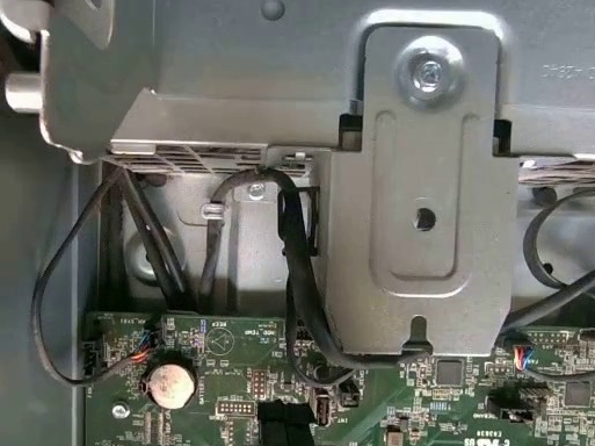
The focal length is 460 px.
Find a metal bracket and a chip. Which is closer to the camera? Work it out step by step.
Metal bracket: at (422, 204), depth ≈ 11.9 cm
Chip: at (448, 368), depth ≈ 20.6 cm
Compare the depths: 11.9 < 20.6
Closer: metal bracket
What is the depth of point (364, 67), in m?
0.118
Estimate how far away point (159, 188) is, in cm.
22.1
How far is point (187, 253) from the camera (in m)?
0.221
